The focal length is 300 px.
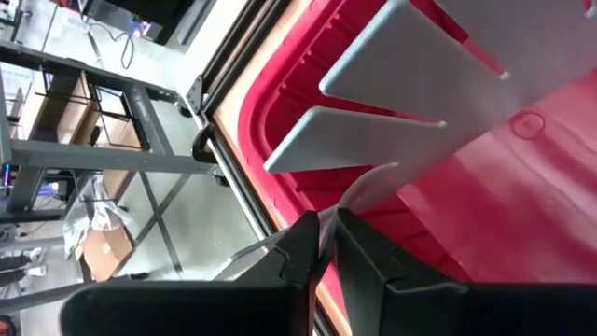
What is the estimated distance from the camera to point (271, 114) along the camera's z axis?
22.9 cm

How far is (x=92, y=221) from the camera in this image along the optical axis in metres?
1.711

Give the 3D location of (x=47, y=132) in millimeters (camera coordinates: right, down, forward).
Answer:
(-1148, -174, 1354)

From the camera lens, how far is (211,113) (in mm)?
594

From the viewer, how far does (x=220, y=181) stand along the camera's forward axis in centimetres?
168.0

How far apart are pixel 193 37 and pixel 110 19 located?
1.793ft

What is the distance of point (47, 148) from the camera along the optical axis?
1.008m

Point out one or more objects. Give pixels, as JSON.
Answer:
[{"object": "curled edge strip", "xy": [359, 187]}]

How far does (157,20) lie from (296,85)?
2.347 meters

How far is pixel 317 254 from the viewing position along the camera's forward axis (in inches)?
3.07

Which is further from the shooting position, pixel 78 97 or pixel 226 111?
pixel 78 97

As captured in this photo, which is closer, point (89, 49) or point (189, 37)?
point (189, 37)

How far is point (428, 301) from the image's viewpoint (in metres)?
0.043

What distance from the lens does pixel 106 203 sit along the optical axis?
161.5 centimetres

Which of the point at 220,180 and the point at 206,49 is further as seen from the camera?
the point at 220,180

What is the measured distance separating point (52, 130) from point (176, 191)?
79.3 centimetres

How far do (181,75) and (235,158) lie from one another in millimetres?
260

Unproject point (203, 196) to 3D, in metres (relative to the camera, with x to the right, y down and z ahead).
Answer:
(-0.591, 0.159, 1.847)
